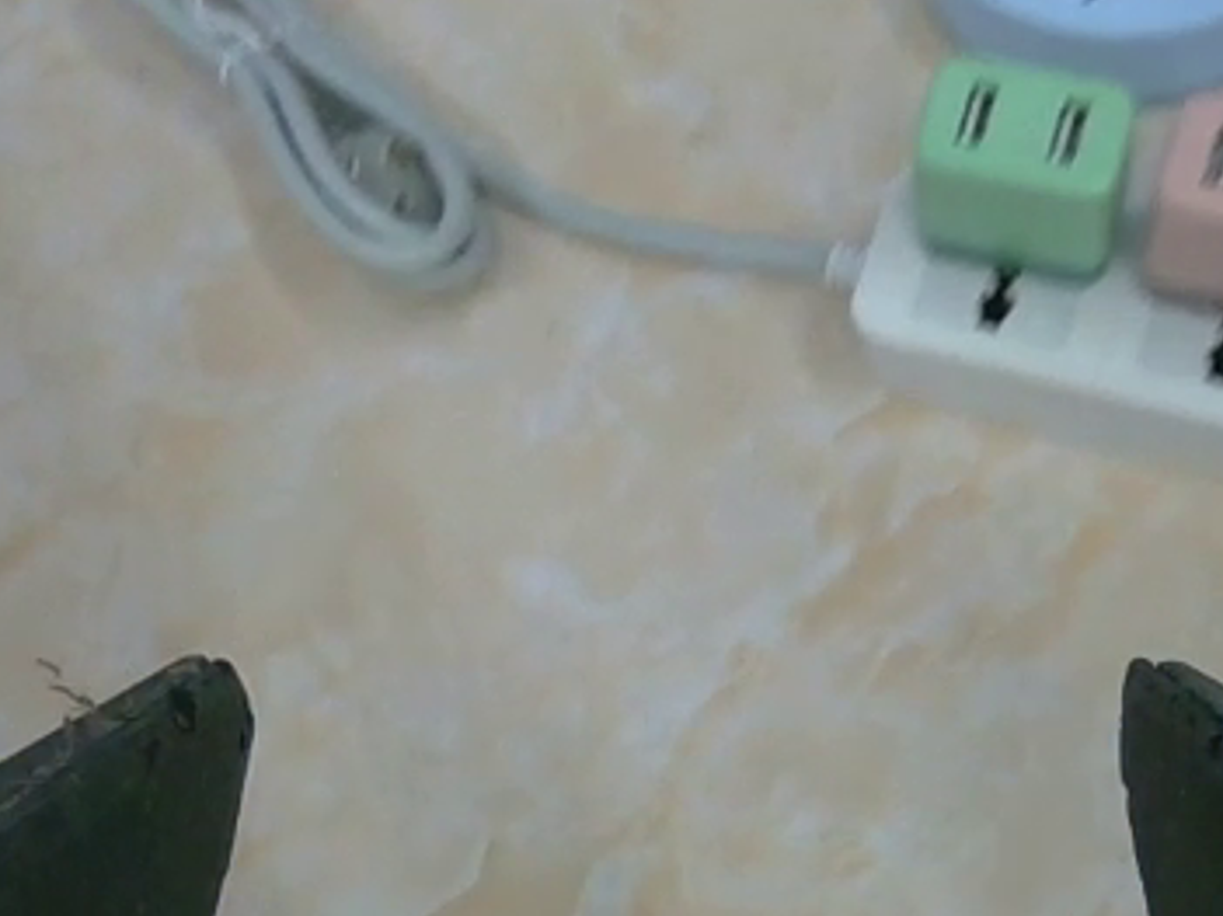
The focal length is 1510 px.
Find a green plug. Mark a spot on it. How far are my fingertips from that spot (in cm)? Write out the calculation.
Where the fingertips would meet: pixel (679, 700), depth ≈ 14.9 cm
Green plug: pixel (1029, 130), depth ≈ 28.8 cm
Forward = object depth − fingertip depth = 28.8 − 14.9 = 13.9 cm
Right of the fingertips ≈ 6.7 cm
Down from the fingertips ≈ -9.1 cm
Straight-line distance = √(forward² + right² + down²) = √(13.9² + 6.7² + (-9.1)²) = 17.9 cm
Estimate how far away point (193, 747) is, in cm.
13.3
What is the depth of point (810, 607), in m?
0.346
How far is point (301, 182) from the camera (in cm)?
36.1
